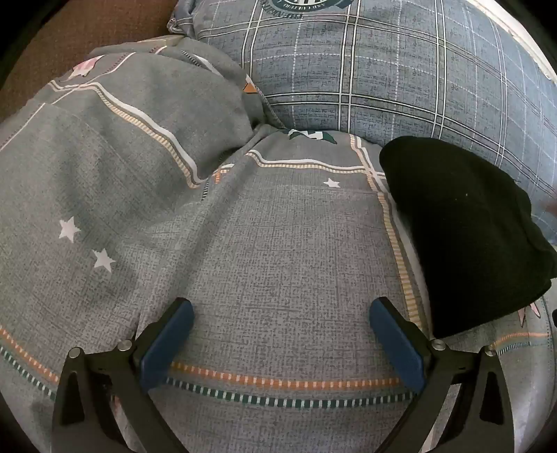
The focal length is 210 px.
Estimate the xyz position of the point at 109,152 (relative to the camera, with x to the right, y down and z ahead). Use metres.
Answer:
(-0.129, -0.063, 0.113)

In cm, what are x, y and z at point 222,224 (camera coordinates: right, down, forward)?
(-4.3, -0.9, 15.2)

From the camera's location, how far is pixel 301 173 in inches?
8.08

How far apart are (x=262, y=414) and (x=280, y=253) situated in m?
0.096

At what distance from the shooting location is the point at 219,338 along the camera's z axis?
0.098 metres

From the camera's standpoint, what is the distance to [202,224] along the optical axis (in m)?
0.141

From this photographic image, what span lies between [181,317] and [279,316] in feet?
0.165

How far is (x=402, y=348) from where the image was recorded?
2.72 inches

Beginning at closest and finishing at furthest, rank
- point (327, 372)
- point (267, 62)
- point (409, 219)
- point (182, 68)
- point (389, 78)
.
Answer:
1. point (327, 372)
2. point (409, 219)
3. point (182, 68)
4. point (389, 78)
5. point (267, 62)

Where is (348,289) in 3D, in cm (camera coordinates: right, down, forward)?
(3.9, 3.1, 12.0)

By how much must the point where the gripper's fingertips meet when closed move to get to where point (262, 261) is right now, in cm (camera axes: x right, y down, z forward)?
(-1.2, -2.0, 0.2)

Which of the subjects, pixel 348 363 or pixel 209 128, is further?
pixel 209 128

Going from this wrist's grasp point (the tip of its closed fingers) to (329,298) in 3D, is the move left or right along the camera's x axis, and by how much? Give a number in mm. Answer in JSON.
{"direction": "right", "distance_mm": 27}

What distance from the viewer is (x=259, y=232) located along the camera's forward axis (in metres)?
0.149

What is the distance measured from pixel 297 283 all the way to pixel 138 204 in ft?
0.409

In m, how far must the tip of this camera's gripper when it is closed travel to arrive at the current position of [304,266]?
0.022

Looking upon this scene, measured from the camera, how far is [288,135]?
0.938ft

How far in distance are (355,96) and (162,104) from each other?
0.258 m

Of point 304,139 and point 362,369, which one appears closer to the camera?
point 362,369

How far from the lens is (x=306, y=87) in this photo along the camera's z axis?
265 mm

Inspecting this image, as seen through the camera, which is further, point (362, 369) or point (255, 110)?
point (255, 110)

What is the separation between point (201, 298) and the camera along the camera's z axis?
0.112 m

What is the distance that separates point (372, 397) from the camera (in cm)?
7.7

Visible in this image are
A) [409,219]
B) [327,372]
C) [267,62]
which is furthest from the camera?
[267,62]

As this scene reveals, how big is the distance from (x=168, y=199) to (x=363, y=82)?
303 millimetres

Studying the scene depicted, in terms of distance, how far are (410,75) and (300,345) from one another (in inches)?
14.62

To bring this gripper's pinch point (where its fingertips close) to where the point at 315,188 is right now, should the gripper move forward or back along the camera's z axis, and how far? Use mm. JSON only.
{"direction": "forward", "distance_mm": 57}
